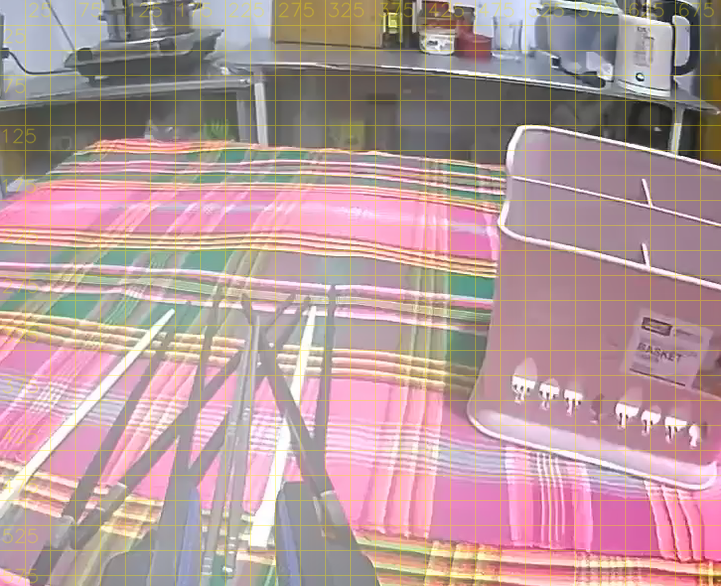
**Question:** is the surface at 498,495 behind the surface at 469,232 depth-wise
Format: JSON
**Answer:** {"estimate": false}

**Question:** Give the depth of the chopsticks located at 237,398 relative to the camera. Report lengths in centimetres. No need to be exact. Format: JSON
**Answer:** {"estimate_cm": 31}

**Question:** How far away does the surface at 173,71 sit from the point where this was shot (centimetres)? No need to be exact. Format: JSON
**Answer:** {"estimate_cm": 134}

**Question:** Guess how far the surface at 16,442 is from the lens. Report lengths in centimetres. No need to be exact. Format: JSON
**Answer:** {"estimate_cm": 28}

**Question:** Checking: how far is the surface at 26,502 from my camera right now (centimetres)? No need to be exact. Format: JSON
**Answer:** {"estimate_cm": 25}

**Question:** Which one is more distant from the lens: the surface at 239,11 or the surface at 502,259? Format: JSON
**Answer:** {"estimate": "surface at 239,11"}

